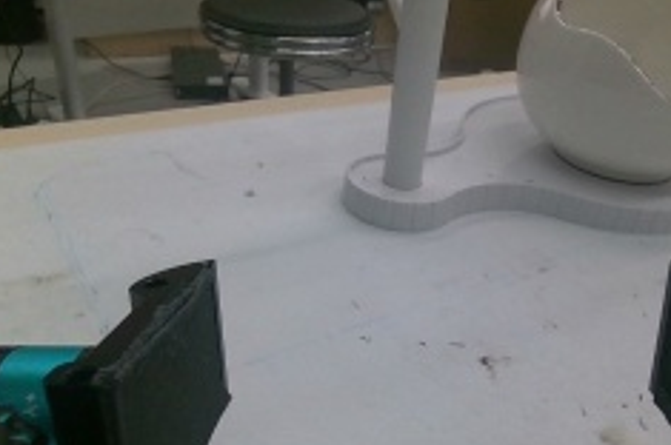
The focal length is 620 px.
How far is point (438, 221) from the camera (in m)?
0.314
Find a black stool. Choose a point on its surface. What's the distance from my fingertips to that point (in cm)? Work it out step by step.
Where the fingertips would meet: at (438, 334), depth ≈ 11.4 cm
Black stool: at (281, 24), depth ≈ 104.6 cm
Forward = object depth - fingertip depth = 104.6 - 11.4 = 93.2 cm
Right of the fingertips ≈ -18.7 cm
Down from the fingertips ≈ -46.5 cm
Distance = √(forward² + right² + down²) = √(93.2² + (-18.7)² + (-46.5)²) = 105.8 cm
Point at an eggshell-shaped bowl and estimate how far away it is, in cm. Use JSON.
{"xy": [623, 124], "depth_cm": 31.1}
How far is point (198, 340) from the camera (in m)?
0.090
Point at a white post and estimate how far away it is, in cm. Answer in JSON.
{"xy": [404, 129], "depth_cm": 30.0}
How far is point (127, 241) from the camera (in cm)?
27.5
